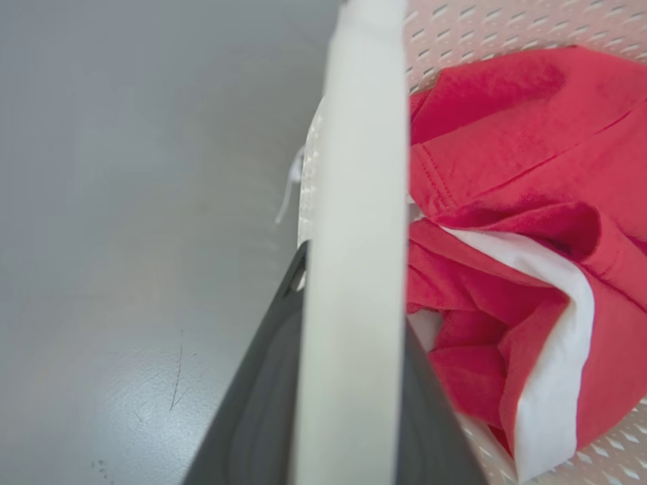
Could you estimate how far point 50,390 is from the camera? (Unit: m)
0.174
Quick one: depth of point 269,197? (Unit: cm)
19.1
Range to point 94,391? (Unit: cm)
18.1
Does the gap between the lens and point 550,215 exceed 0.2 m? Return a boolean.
False
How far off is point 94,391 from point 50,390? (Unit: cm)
2.2
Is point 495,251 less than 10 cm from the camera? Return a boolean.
False
